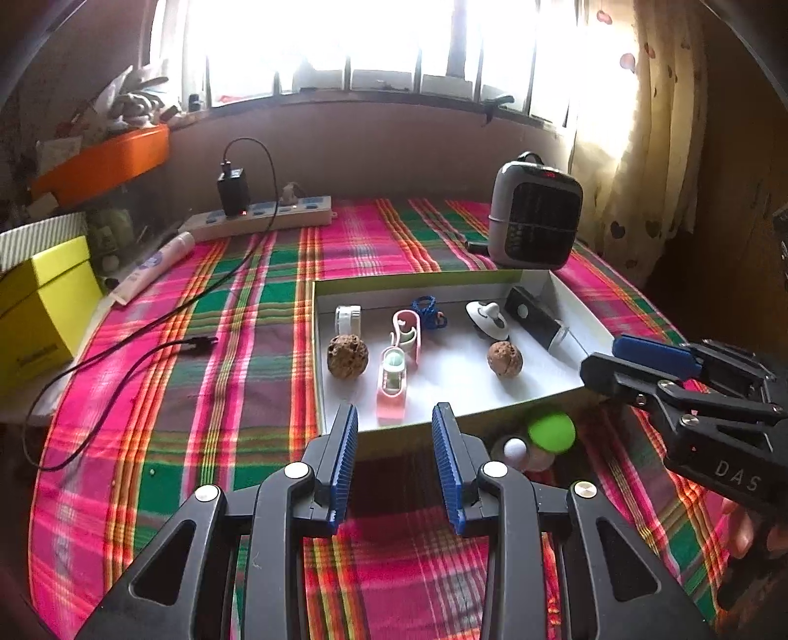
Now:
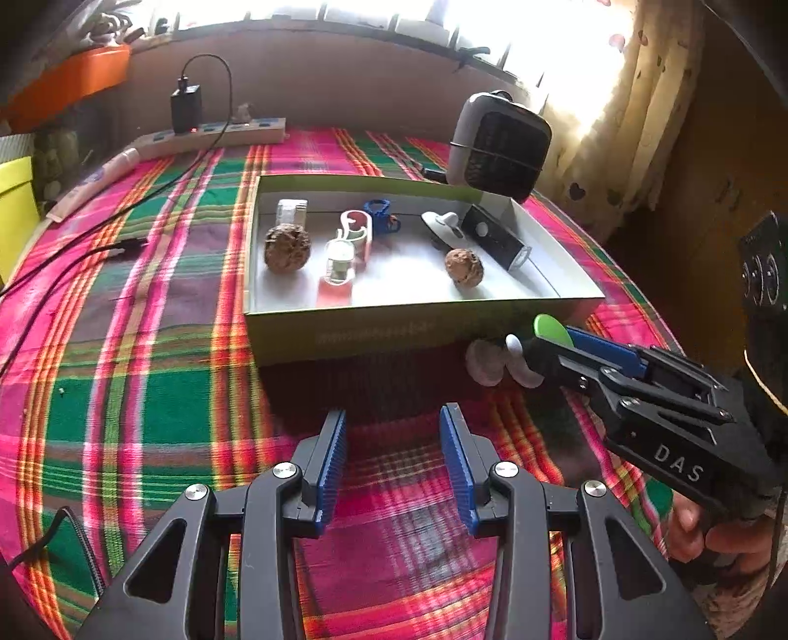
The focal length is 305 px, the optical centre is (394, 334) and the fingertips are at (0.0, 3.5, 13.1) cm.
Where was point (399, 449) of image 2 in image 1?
[444, 528]
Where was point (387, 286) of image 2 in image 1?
[437, 388]
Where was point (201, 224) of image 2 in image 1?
[266, 324]
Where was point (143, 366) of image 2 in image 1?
[229, 459]
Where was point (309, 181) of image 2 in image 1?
[361, 283]
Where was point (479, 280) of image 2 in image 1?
[519, 370]
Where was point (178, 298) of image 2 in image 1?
[254, 400]
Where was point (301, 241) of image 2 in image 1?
[359, 352]
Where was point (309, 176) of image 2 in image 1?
[360, 277]
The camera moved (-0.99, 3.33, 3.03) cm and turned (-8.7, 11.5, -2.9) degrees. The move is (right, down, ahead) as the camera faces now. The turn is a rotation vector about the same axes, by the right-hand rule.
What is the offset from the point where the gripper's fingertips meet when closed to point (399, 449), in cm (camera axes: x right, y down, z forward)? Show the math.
Same point in image 1: (444, 528)
Lens distortion: too large to triangulate
Depth ≈ 12.7 cm
Right of the camera ≈ 0.2 cm
Down from the camera ≈ 5.0 cm
Offset = (right, down, depth) - fingertips = (0.2, 5.0, 12.7) - (0.0, 3.5, 13.1) = (0.2, 1.5, -0.4) cm
Between the fingers? maybe
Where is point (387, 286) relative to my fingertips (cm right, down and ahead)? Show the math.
Same point in image 1: (437, 388)
Lens distortion: small
Without the rotation = (437, 388) rotated by (8.7, -11.5, 2.9) degrees = (374, 341)
Disparity in y = 341 - 286 = 55 px
Pixels from centre = 341 - 334 = 7 px
Depth = (focal length * move down - pixels from centre * move ahead) / disparity = (305 * 3.33 - 7 * 3.03) / 55 = (1015.65 - 21.21) / 55 = 994.44 / 55 = 18.1 cm
Right of the camera = (x - centre x) * depth / focal length = (387 - 394) * 18.1 / 305 = -0.4 cm
Down from the camera = (y - centre y) * depth / focal length = (286 - 334) * 18.1 / 305 = -2.8 cm
Offset = (right, down, depth) - fingertips = (-0.4, -2.8, 18.1) - (0.0, 3.5, 13.1) = (-0.4, -6.3, 5.0) cm
Between the fingers? no
